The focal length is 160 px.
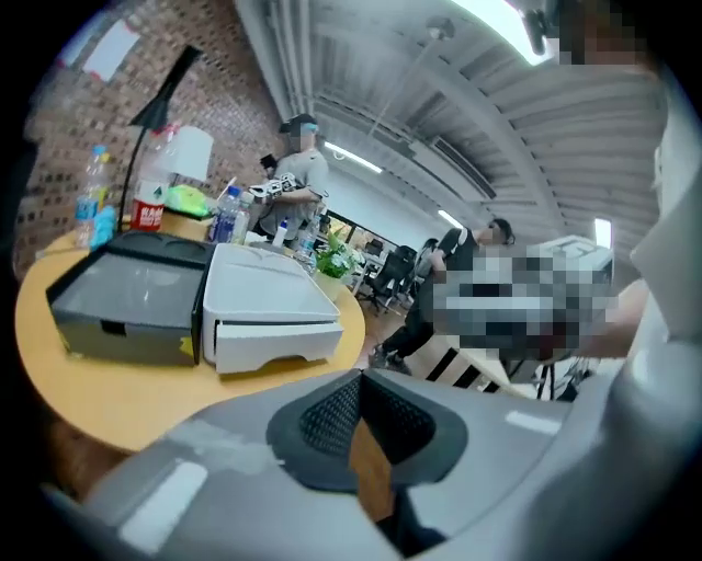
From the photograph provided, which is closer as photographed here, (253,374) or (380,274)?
(253,374)

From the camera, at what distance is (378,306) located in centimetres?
268.5

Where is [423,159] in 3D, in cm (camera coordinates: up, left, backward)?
(186.1, -103.4, -202.9)

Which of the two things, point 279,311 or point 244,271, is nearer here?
point 279,311

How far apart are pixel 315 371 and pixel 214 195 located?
249.1 cm

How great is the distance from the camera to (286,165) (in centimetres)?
91.6

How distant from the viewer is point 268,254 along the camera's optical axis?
37.1cm

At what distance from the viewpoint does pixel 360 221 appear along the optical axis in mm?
3894

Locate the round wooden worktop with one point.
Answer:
(109,395)

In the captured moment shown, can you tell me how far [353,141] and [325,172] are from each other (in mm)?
2908

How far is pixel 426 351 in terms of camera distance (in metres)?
2.051

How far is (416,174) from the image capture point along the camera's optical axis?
9.947 ft

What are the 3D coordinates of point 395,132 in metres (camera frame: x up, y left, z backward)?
(2.137, -0.572, -1.811)

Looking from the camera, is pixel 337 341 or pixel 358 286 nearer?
pixel 337 341

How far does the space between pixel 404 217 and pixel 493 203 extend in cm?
200.9

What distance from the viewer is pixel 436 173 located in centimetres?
220.7

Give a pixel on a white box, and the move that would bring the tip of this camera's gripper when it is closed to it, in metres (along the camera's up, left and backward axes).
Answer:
(269,319), offset (0.009, 0.113, -0.079)

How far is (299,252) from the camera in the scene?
0.720 m

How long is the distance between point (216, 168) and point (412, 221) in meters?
3.985

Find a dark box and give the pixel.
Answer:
(126, 301)
